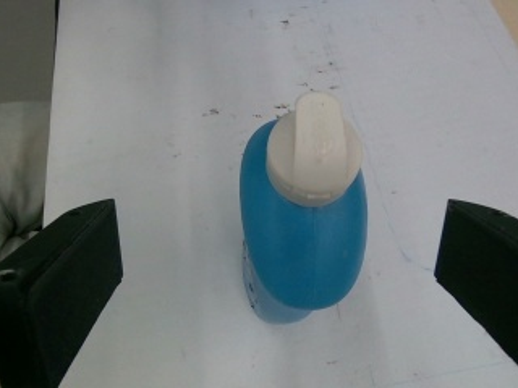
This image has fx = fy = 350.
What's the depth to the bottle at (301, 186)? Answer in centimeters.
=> About 12 cm from the camera.
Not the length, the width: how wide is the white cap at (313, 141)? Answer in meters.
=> About 0.03 m.
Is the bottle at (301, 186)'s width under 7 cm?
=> yes
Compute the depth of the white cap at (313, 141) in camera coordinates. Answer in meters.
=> I'd estimate 0.11 m.
